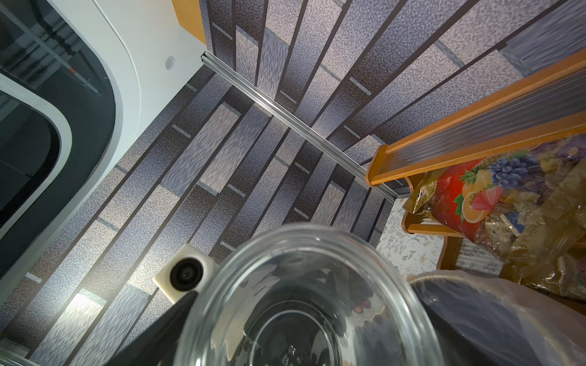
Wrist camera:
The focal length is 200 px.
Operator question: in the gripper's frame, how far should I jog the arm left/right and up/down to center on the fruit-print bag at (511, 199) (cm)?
30.0 to the right, 5.6 down
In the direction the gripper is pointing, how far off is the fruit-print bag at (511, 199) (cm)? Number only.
18.7
